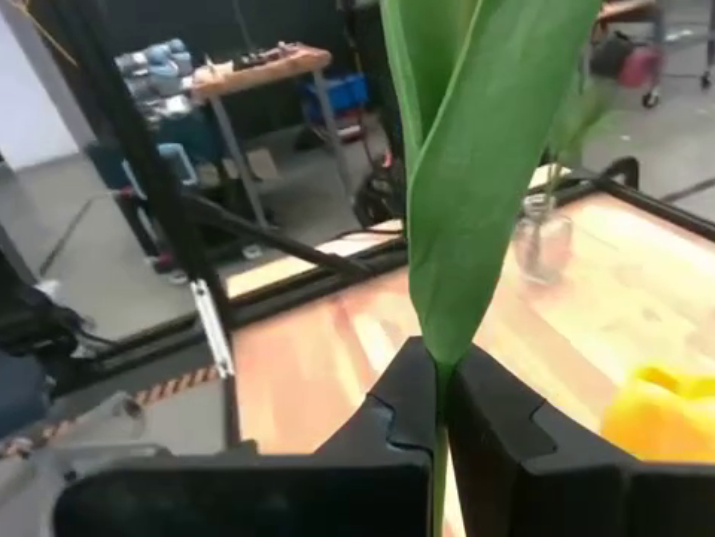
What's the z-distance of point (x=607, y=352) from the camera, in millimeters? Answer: 555 millimeters
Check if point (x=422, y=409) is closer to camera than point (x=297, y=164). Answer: Yes
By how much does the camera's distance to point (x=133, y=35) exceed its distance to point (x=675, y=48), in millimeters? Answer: 545 millimeters
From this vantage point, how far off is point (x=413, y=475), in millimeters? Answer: 34 millimeters
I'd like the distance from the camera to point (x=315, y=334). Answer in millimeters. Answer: 747 millimeters
